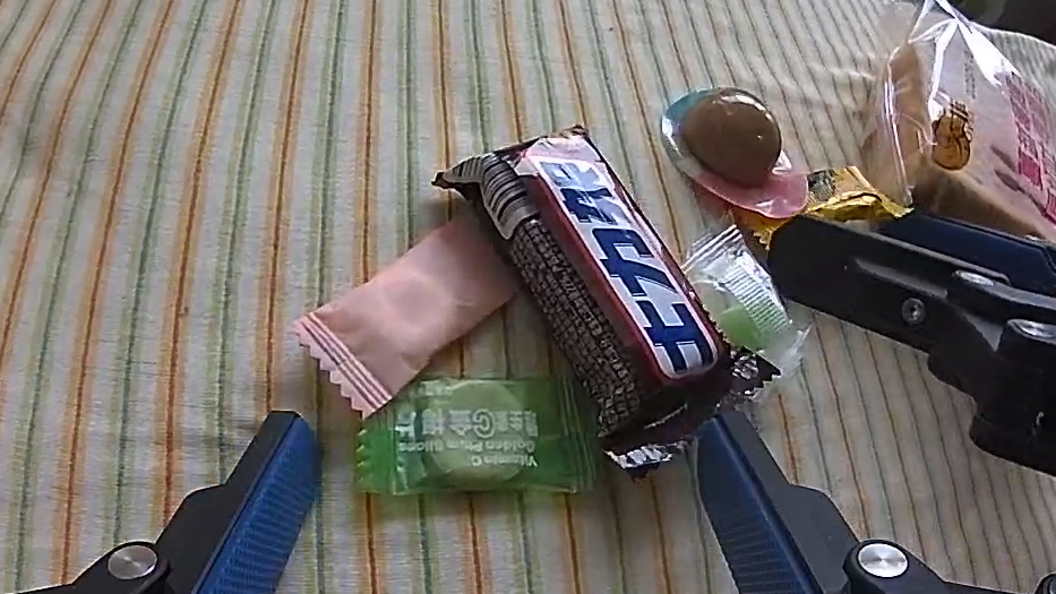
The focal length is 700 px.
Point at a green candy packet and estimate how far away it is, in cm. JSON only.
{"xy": [448, 430], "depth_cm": 12.2}
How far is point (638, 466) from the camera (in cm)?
11.7
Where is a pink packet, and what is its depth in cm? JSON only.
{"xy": [372, 338], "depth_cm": 12.4}
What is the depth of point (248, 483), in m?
0.091
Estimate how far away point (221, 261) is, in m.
0.131
